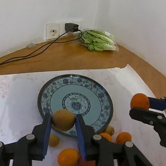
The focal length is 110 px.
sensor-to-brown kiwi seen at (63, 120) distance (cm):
10.6
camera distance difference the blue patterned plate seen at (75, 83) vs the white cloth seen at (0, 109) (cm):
10.8
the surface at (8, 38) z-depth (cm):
33.2
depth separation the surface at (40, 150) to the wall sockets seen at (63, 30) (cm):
47.7
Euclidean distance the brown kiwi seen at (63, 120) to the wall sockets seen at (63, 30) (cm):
55.2
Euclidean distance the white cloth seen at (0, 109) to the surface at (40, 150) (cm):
20.0
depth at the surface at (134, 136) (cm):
22.2
